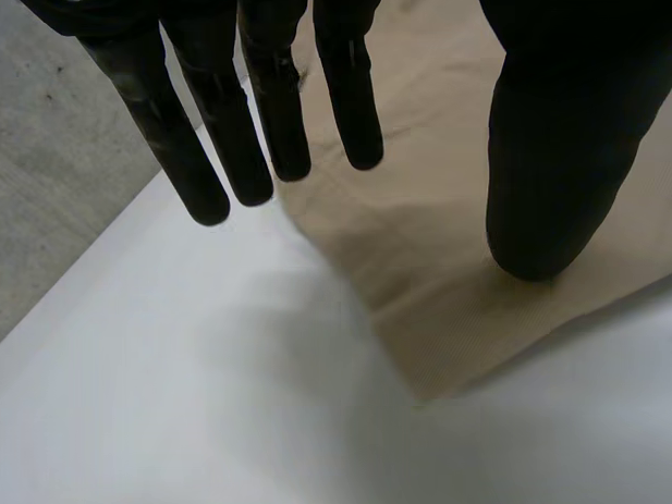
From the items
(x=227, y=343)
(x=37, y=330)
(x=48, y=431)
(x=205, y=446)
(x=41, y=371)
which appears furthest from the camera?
(x=37, y=330)

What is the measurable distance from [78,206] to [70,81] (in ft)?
0.522

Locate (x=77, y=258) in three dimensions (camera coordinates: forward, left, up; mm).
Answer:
(548, 330, -8)

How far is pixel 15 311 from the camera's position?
500 mm

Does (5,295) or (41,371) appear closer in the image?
(41,371)

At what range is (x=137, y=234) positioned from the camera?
44.1cm

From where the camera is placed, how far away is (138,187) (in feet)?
1.976

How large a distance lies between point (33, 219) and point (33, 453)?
14.42 inches

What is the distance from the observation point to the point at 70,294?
17.32 inches

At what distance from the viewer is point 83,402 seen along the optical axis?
9.90 inches

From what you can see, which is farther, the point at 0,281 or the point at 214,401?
the point at 0,281

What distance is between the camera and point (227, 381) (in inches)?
7.56

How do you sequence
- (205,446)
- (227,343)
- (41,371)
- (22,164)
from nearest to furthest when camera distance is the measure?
(205,446), (227,343), (41,371), (22,164)

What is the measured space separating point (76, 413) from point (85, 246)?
366 millimetres

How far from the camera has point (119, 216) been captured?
0.577 metres

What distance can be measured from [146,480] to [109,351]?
0.131 m

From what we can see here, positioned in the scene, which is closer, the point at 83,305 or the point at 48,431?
the point at 48,431

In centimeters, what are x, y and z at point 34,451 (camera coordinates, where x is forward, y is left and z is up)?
(24.4, 17.2, -11.4)

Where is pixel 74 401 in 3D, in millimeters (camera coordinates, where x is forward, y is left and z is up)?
(258, 158, -90)

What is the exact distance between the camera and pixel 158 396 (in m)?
0.210

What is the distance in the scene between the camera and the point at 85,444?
0.217m

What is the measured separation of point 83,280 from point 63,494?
30.1cm

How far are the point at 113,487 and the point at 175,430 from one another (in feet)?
0.113
